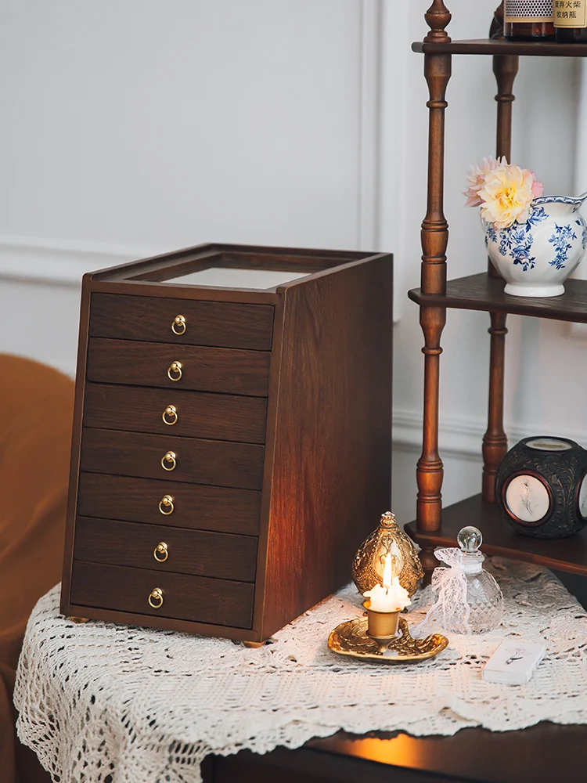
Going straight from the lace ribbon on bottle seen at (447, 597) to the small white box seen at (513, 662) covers 0.11 m.
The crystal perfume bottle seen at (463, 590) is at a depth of 1.66 m.
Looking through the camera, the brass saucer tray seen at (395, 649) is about 1.62 m away.
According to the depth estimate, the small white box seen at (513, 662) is 1.58 m from the camera.
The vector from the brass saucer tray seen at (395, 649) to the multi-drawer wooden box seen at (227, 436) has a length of 0.27 m.
